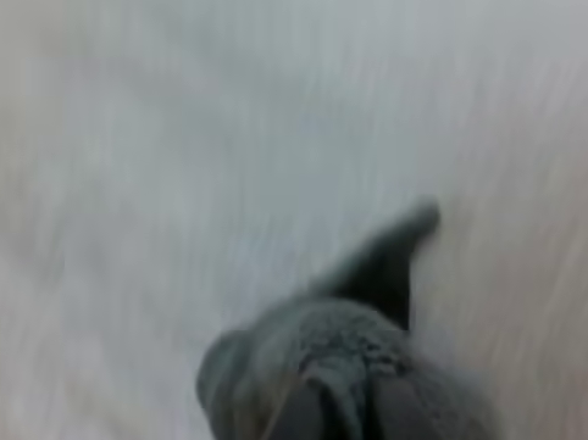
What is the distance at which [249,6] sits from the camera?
38.2 centimetres

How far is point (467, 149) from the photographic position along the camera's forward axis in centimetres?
34.7

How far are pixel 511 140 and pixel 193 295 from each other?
17.2cm

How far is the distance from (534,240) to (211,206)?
15.8 cm

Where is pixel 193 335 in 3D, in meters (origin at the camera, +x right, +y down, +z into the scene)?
(-0.050, 0.058, 0.372)

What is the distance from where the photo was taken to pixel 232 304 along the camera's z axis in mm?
369

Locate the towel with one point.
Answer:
[312,365]

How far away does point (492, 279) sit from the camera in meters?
0.340

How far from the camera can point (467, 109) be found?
348 mm

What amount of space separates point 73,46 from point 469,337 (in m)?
0.258

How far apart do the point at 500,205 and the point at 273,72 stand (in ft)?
0.427

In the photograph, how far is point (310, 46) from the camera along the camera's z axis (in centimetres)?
37.1

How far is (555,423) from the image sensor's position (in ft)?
1.069

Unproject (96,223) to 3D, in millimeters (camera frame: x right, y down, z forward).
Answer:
(-103, 2, 393)

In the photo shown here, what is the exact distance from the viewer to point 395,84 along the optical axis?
358mm
